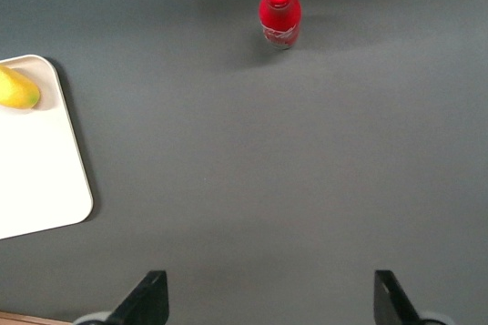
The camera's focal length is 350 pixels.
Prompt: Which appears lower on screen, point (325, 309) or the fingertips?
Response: point (325, 309)

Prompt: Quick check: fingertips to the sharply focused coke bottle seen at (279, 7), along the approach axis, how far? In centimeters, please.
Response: 24.2 cm

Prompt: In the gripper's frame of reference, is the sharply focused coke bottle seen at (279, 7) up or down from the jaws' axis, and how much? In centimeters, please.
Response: 18.2 cm up

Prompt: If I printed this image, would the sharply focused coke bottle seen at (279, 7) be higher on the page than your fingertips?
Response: yes

